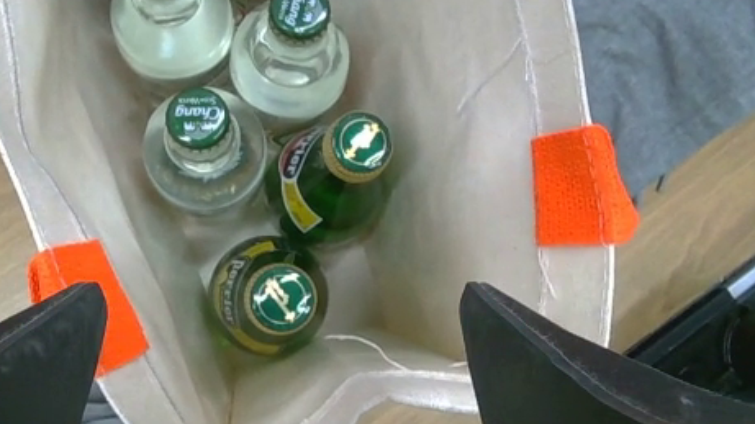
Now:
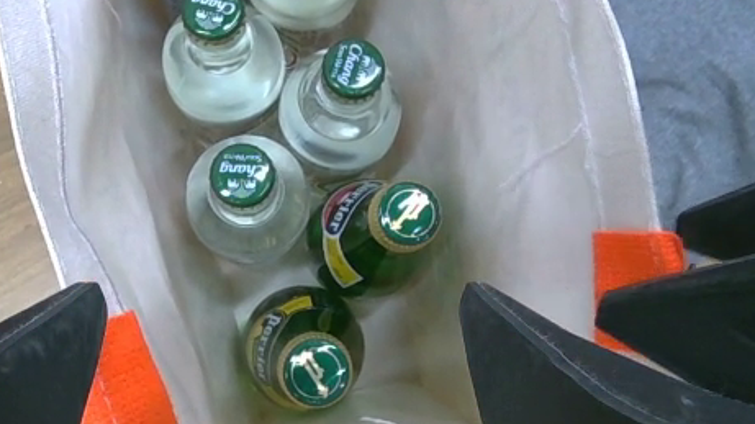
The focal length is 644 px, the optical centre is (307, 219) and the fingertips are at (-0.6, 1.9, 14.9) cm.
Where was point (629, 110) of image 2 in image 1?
[565, 16]
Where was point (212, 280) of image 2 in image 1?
[174, 237]
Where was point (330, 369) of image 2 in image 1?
[295, 295]
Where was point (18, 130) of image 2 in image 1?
out of view
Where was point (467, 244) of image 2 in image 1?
[419, 176]
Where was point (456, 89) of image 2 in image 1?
[401, 31]
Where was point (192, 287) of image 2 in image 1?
[155, 242]
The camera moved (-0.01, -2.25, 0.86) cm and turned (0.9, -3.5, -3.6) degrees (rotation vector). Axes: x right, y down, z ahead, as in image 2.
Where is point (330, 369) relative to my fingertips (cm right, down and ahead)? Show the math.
Match in image 1: (295, 295)
Lens distortion: small
Corrected for the turn = (295, 295) rotated by (-0.9, 3.5, 3.6) degrees = (329, 306)
Disparity in y = 306 - 369 = -63 px
Pixels from centre = 306 - 219 = 87 px
Depth = (focal length * move down - pixels from centre * move ahead) / disparity = (644 * (-2.25) - 87 * 0.86) / (-63) = (-1449 - 74.82) / (-63) = -1523.82 / (-63) = 24.2 cm
Right of the camera = (x - centre x) * depth / focal length = (330 - 307) * 24.2 / 644 = 0.9 cm
Down from the camera = (y - centre y) * depth / focal length = (369 - 219) * 24.2 / 644 = 5.6 cm
From the fingertips = (right, down, depth) - fingertips = (0.9, 5.6, 24.2) - (-0.6, 1.9, 14.9) = (1.5, 3.7, 9.3) cm
Would closing now pinch that exact spot? no
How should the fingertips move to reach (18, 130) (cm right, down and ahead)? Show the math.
Match in image 1: out of view, so can't triangulate
Depth by eye ≈ 18.1 cm
Right of the camera = (x - centre x) * depth / focal length = (18 - 307) * 18.1 / 644 = -8.1 cm
Down from the camera = (y - centre y) * depth / focal length = (130 - 219) * 18.1 / 644 = -2.5 cm
From the fingertips = (right, down, depth) - fingertips = (-8.1, -2.5, 18.1) - (-0.6, 1.9, 14.9) = (-7.5, -4.4, 3.2) cm
Would closing now pinch that exact spot? no
